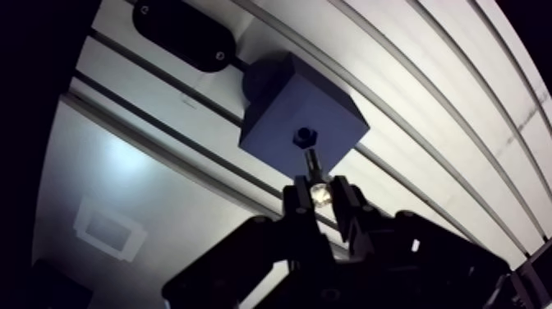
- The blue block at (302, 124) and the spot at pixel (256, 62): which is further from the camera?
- Of the blue block at (302, 124) and the spot at pixel (256, 62), the one sitting further away is the spot at pixel (256, 62).
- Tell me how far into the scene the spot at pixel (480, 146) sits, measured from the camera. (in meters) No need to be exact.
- The depth of the spot at pixel (480, 146) is 0.33 m.
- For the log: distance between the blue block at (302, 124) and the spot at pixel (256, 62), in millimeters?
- distance from the blue block at (302, 124) to the spot at pixel (256, 62) is roughly 81 mm
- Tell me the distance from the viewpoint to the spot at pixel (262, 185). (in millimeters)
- The spot at pixel (262, 185) is at a depth of 357 mm.
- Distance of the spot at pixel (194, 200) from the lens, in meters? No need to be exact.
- Looking through the camera, the spot at pixel (194, 200) is about 0.35 m away.
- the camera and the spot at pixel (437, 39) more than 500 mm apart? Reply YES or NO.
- NO
